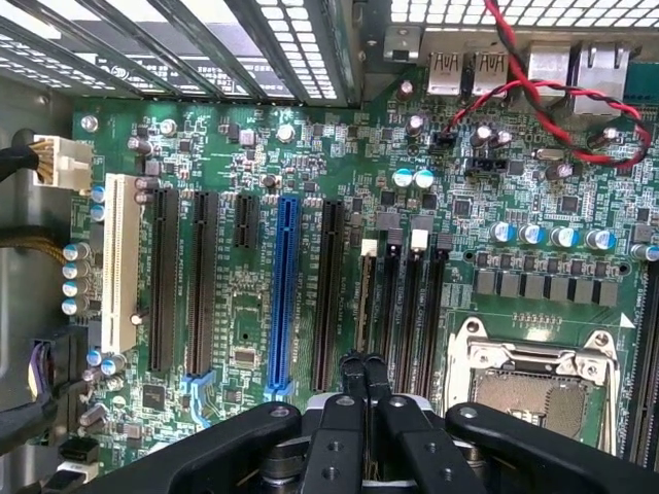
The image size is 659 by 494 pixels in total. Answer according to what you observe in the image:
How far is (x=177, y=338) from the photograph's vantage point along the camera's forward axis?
0.667 ft

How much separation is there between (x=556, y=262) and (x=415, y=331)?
0.070 meters

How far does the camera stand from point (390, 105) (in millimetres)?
184

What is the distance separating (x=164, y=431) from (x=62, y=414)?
0.160ft

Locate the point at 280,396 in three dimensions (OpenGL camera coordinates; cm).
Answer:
(-2.2, -6.7, -18.6)

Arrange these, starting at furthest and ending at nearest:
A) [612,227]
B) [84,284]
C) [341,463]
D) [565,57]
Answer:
[84,284]
[612,227]
[565,57]
[341,463]

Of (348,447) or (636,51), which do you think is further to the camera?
(636,51)

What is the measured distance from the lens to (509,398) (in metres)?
0.185

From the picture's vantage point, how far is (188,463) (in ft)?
0.262

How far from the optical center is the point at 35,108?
190mm

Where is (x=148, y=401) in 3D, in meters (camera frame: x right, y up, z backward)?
(-0.094, -0.078, -0.209)

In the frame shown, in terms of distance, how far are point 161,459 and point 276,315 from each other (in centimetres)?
11.1

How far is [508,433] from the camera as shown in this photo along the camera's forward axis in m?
0.092

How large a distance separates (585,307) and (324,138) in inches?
5.54

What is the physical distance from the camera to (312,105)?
19.0cm

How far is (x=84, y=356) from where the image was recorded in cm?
20.7

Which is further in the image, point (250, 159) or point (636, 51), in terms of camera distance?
point (250, 159)

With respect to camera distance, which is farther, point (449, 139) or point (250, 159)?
point (250, 159)

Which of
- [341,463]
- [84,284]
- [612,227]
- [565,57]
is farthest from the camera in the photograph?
[84,284]

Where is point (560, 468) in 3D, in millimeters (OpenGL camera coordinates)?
(47, -44, -81)

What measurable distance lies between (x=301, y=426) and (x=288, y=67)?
11.4cm

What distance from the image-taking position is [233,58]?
141 mm

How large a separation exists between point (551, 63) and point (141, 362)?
22.8 centimetres
